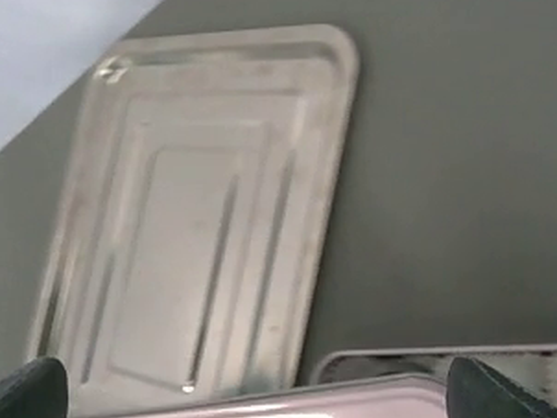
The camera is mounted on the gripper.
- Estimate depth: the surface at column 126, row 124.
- 59.8 cm
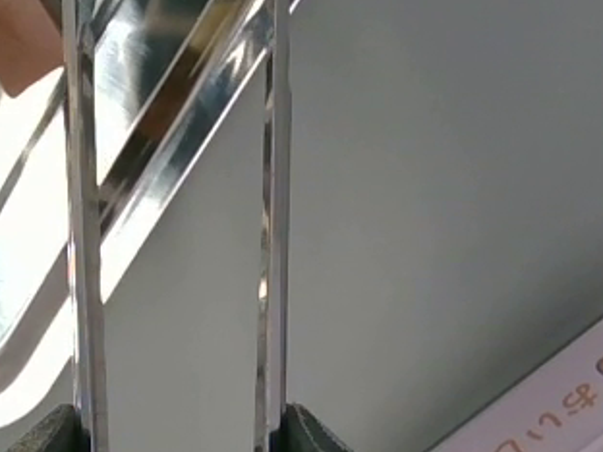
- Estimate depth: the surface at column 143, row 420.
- 25.7 cm
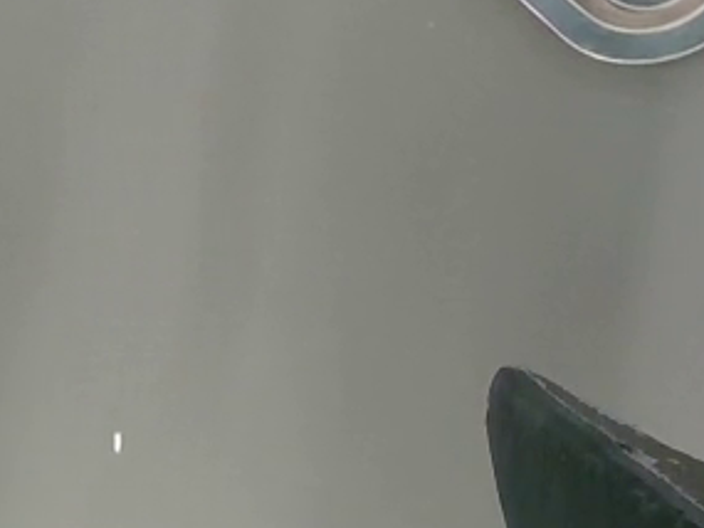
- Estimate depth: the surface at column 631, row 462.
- 10.9 cm
